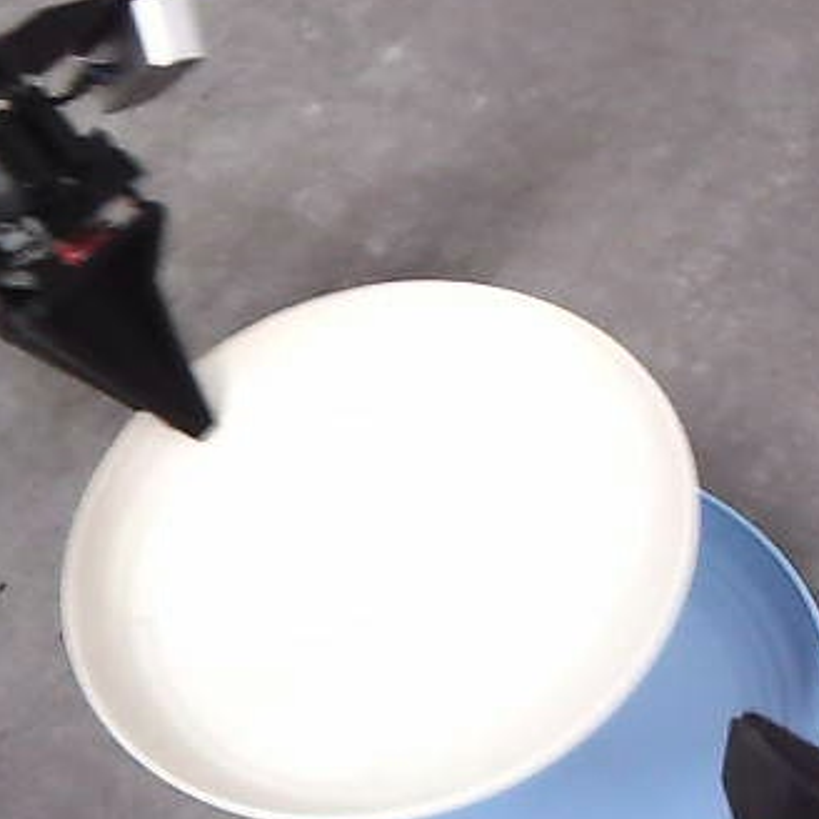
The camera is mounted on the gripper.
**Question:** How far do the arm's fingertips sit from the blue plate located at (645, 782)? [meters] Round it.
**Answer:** Distance is 0.32 m.

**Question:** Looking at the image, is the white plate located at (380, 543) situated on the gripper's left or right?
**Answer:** My answer: right.

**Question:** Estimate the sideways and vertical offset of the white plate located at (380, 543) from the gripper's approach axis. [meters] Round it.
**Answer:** The gripper should go 0.02 m right and 0.08 m down.

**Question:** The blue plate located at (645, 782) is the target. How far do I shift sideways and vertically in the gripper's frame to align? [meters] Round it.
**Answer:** The sideways and vertical offset from the gripper's axis to the blue plate located at (645, 782) is 0.12 m right and 0.18 m down.

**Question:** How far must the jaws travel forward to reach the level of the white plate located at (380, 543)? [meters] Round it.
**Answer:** That'd be 0.23 m.

